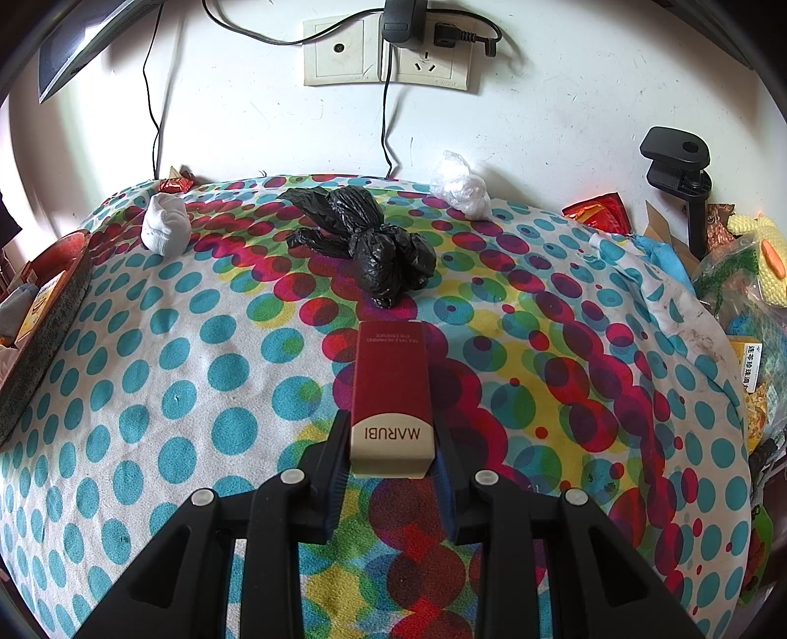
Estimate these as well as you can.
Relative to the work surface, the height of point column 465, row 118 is 8.4 cm.
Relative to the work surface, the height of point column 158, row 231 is 3.3 cm.
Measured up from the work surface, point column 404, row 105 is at 9.0 cm.
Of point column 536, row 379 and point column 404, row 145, point column 404, row 145 is higher.
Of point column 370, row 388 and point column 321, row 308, point column 370, row 388 is higher.
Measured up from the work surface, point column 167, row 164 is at 4.5 cm.
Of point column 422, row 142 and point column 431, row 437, point column 431, row 437 is lower.
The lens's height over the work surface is 12.5 cm.
